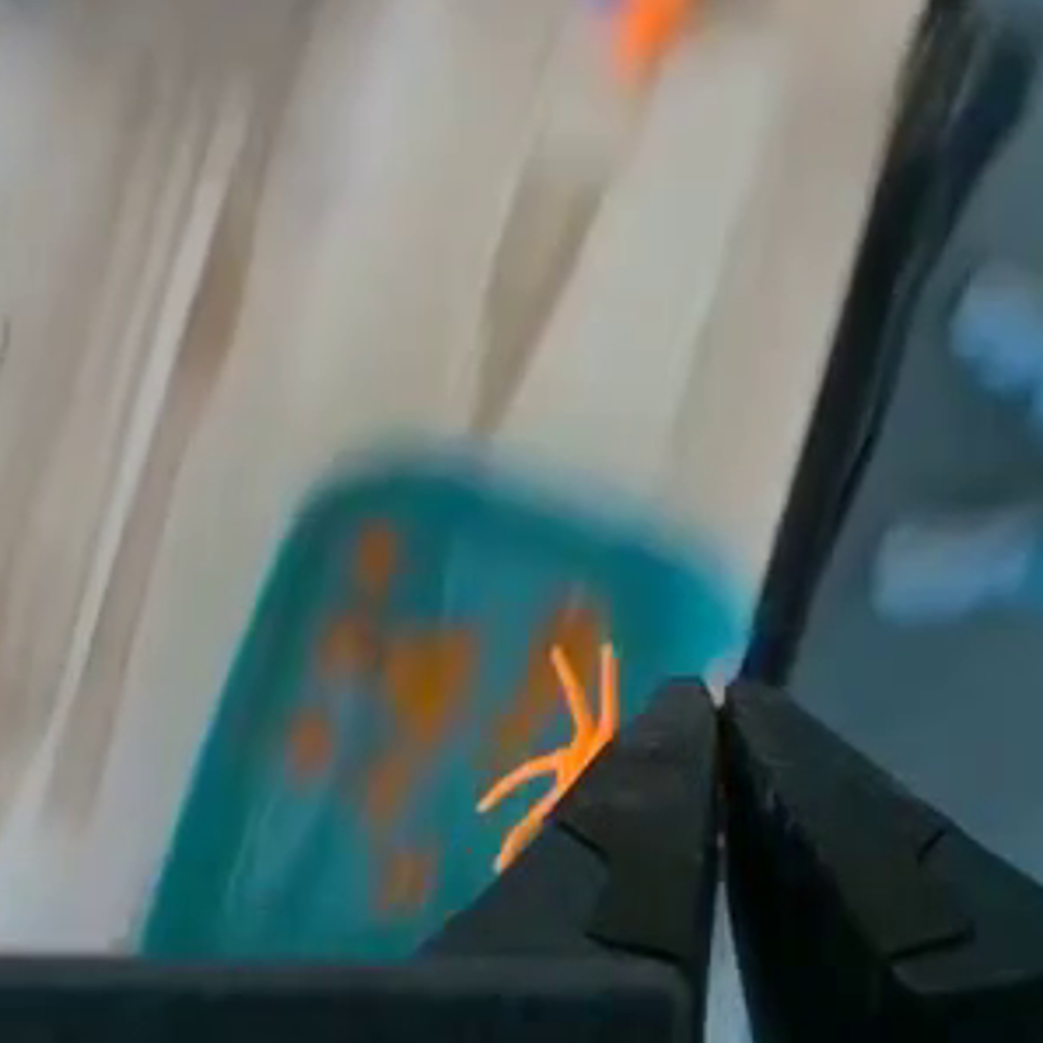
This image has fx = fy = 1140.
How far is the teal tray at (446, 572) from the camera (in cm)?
39.6
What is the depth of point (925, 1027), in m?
0.06
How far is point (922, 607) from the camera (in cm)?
134.9
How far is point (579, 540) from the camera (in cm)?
41.9
